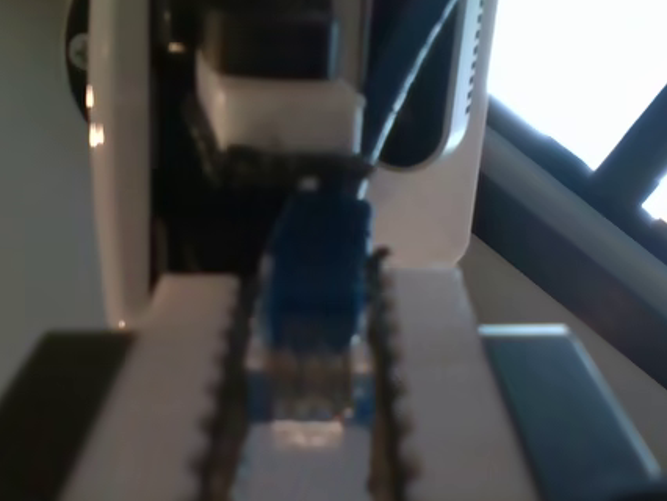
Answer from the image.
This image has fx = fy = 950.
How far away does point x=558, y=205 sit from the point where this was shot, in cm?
The depth is 195.0 cm.
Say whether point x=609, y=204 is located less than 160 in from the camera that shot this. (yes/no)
yes
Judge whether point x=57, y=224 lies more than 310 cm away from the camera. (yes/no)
no
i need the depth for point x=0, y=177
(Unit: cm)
It's 198.7 cm away.
